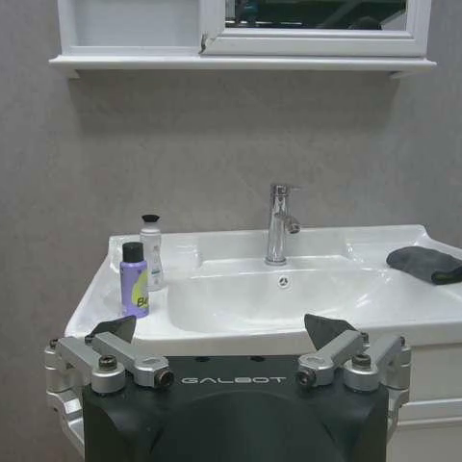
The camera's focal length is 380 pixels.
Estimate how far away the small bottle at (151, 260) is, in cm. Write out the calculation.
Physical span ≈ 14.6 cm
Edges: (149, 214), (153, 289)
Apparent span = √((153 - 149)² + (289 - 214)²) = 75 px
Distance from the camera = focal length × physical span / apparent span = 380 × 14.6 / 75 = 74.0 cm
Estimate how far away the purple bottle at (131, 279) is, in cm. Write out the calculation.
Physical span ≈ 4.3 cm
Edges: (120, 280), (147, 279)
Apparent span = √((147 - 120)² + (280 - 279)²) = 27 px
Distance from the camera = focal length × physical span / apparent span = 380 × 4.3 / 27 = 60.5 cm
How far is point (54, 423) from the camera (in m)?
1.019
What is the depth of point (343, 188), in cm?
96.3
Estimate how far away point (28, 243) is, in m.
0.917
